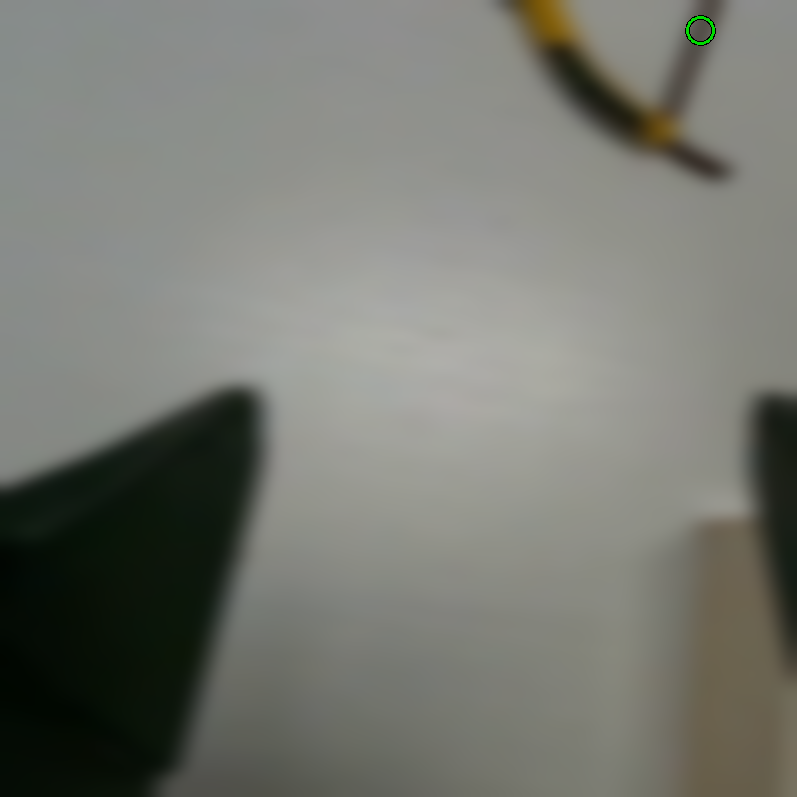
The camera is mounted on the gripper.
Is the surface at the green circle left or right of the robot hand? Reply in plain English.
To line up with the surface at the green circle, the gripper must shift right.

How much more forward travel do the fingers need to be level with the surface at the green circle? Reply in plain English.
The remaining forward travel before the fingers are even with the surface at the green circle is 10.3 inches.

